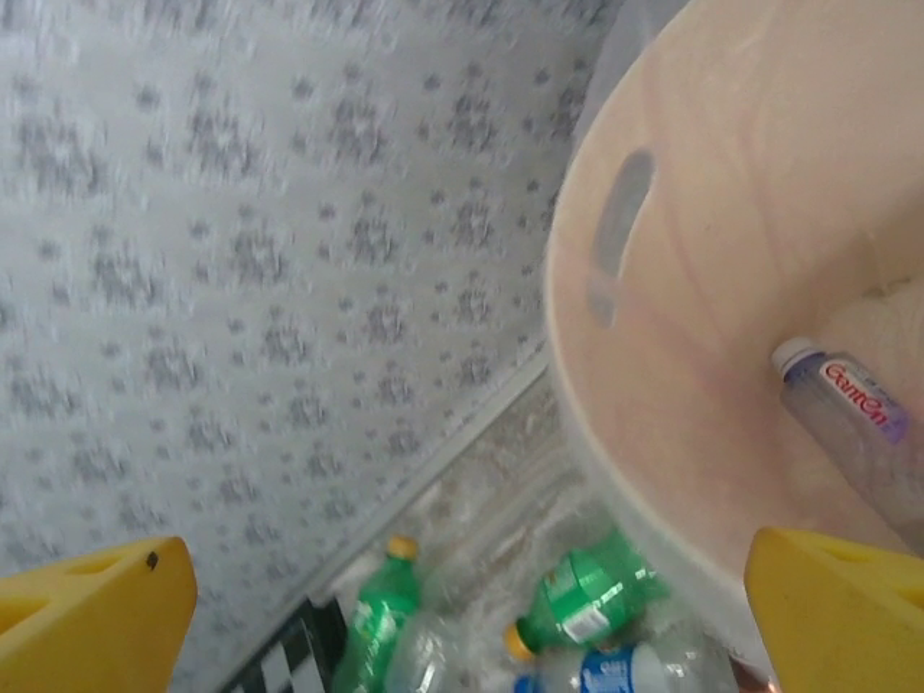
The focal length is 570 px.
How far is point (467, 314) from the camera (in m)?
0.536
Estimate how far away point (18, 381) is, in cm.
39.1
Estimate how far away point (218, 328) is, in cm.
43.2
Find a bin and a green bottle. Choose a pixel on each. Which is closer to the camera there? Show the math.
Bin: pixel (739, 212), depth ~ 31.5 cm
Green bottle: pixel (390, 598), depth ~ 53.9 cm
Compare the depths: 31.5 < 53.9
Closer: bin
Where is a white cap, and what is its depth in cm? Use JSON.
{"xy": [794, 350], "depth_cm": 39.7}
